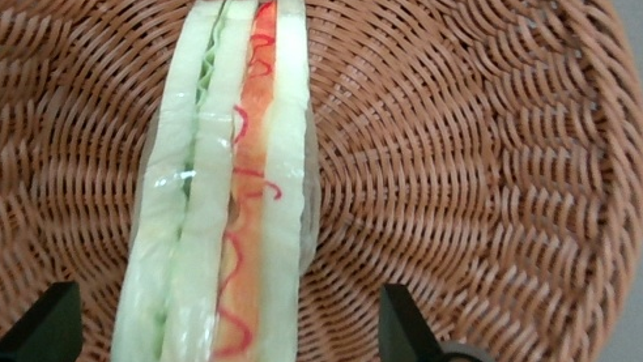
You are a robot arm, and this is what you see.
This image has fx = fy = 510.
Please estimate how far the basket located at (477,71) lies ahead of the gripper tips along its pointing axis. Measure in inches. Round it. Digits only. 3
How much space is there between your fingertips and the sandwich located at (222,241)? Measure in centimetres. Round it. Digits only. 3
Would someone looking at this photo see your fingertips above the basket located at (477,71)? no
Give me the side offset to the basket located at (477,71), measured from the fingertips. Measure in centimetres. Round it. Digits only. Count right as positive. 11
